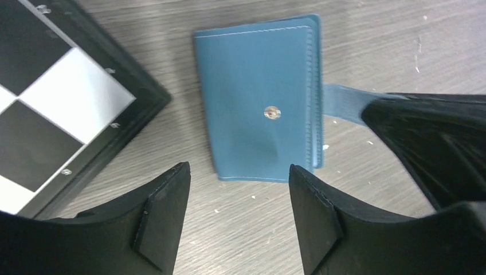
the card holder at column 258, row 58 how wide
approx. 7.5 centimetres
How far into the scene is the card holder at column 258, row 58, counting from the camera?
approx. 14.8 centimetres
